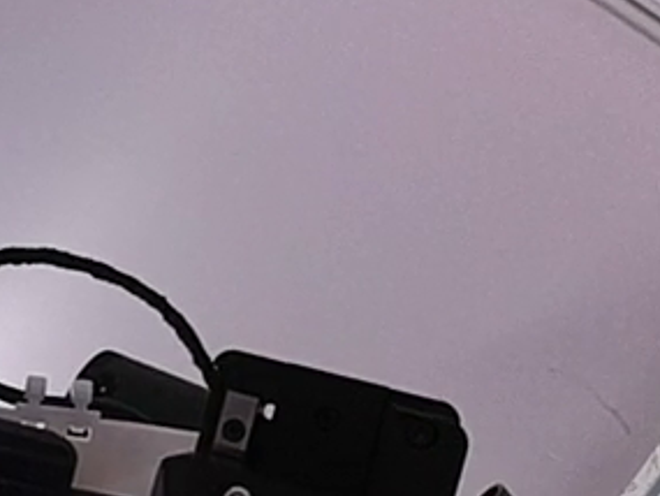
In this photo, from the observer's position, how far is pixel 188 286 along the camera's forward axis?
0.80 m

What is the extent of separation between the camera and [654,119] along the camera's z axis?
752mm

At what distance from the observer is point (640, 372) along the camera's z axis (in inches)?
31.40

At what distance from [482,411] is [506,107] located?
0.31 meters

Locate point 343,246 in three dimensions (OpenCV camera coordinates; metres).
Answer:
(0.014, -0.001, 0.789)

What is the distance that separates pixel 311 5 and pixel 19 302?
0.44 meters

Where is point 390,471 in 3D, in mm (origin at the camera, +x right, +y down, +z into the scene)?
(15, 51, 179)

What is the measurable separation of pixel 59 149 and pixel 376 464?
68.8 cm

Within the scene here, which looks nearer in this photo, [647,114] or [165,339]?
[647,114]

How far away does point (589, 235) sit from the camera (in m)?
0.78

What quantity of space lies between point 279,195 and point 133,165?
0.498 ft

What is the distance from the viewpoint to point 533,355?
80.1 cm

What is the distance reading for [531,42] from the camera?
2.448 ft

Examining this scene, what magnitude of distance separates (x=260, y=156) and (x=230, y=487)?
24.70 inches

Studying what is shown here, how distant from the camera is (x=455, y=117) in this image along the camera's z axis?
76.2 centimetres

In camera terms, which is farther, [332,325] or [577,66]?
[332,325]

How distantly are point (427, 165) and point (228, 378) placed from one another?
1.978 feet

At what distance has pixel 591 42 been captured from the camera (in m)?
0.74

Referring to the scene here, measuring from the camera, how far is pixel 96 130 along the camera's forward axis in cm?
77.8

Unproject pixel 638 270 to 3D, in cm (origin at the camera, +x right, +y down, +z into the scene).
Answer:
(32.0, 1.8, 78.0)
